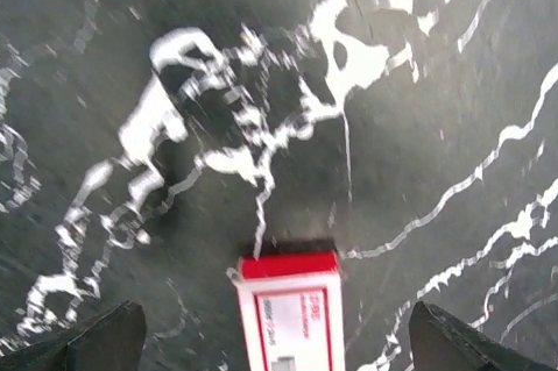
Question: Give the along-axis distance from the fingertip plane to the box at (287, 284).
Answer: 0.026 meters

Question: Find the left/right offset of the box relative to the tips of the gripper.
Answer: 0.003 meters right

